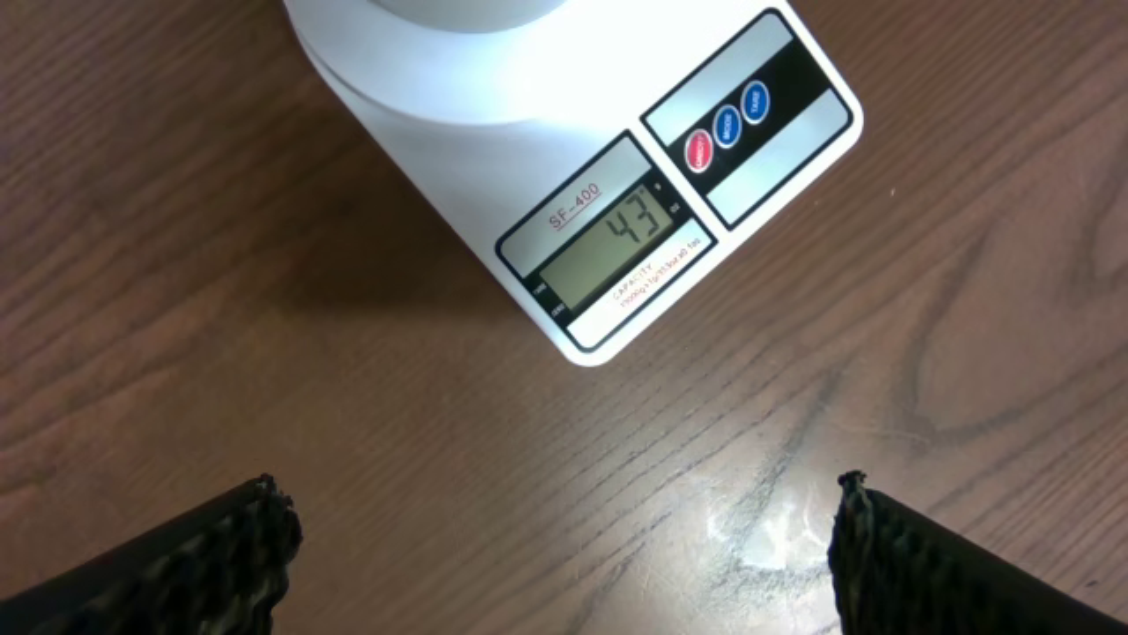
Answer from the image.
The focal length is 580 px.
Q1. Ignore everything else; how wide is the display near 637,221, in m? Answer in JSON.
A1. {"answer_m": 0.019}

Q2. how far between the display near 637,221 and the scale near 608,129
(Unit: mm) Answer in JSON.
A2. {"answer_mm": 35}

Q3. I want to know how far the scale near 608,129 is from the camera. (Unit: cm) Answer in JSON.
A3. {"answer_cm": 21.3}

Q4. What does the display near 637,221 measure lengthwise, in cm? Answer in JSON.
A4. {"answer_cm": 5.1}

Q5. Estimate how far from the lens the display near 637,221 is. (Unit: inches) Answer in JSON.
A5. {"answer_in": 8.5}

